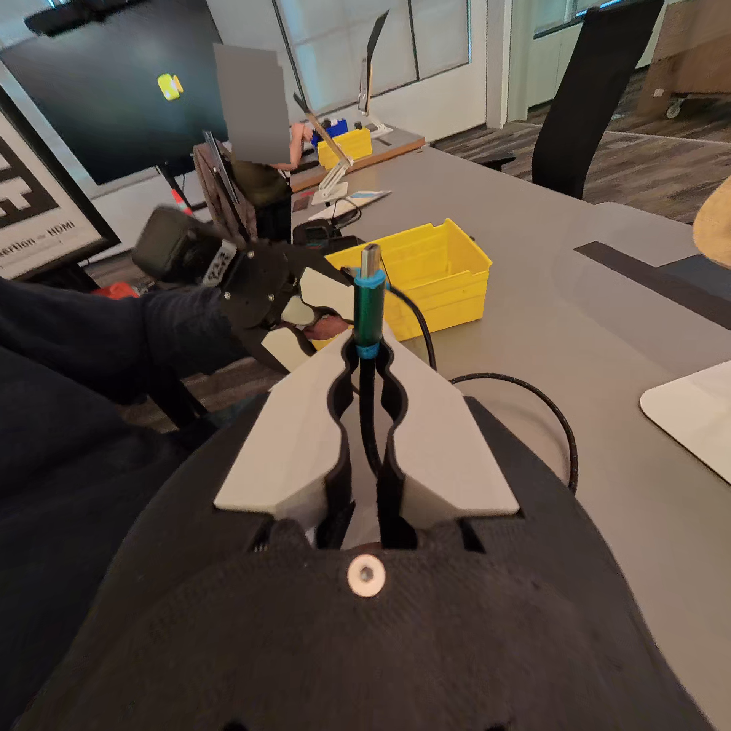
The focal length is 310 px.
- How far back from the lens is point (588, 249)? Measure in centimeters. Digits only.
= 58.2
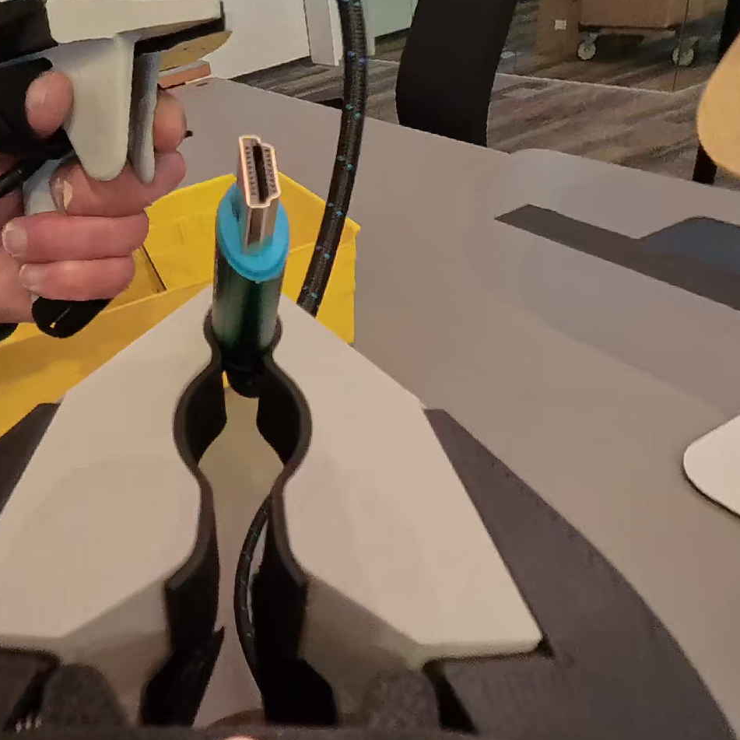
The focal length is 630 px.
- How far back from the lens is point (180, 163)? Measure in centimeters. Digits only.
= 25.2
